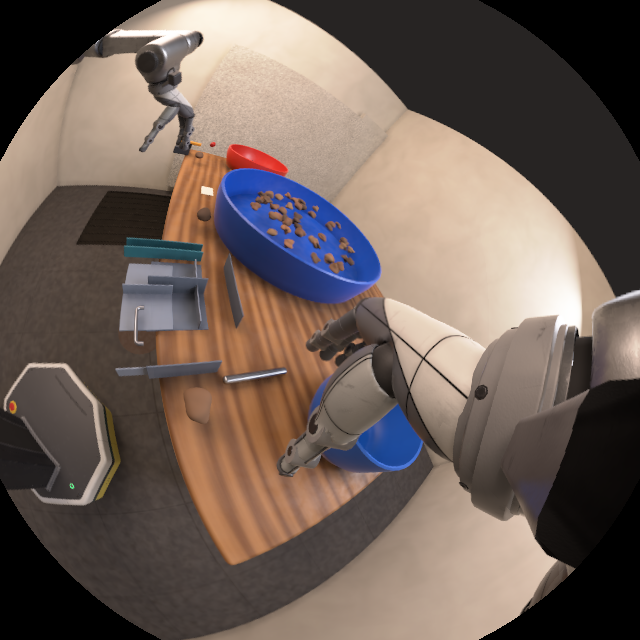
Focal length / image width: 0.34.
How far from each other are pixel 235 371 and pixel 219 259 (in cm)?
33.5

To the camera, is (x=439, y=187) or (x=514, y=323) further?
(x=439, y=187)

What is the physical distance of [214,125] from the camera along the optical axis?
1.185m

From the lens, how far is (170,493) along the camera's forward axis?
556 millimetres

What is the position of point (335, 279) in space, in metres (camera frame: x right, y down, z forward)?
(0.043, -0.113, 0.590)

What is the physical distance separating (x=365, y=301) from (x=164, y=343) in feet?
1.310

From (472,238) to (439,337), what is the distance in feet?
6.367

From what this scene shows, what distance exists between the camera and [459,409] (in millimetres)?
47

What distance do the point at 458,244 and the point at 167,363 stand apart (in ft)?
6.605

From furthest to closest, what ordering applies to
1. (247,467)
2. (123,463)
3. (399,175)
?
(399,175), (123,463), (247,467)

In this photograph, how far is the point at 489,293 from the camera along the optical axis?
1.330 metres

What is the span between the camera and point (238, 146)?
101.0cm

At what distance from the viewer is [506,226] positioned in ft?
3.783

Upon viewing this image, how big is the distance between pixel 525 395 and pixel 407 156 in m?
2.630

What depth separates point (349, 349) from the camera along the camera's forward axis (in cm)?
21.6

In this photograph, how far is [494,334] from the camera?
130.4cm

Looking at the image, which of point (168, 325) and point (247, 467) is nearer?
point (247, 467)

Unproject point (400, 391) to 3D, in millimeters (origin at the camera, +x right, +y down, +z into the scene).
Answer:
(28, 25, 69)

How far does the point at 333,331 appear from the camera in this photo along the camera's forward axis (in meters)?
0.171

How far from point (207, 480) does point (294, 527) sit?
18.8cm

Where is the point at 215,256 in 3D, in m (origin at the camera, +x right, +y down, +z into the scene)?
(-0.301, -0.183, 0.552)

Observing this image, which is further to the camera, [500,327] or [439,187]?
[439,187]

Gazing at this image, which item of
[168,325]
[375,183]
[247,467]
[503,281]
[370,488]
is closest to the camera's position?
[247,467]
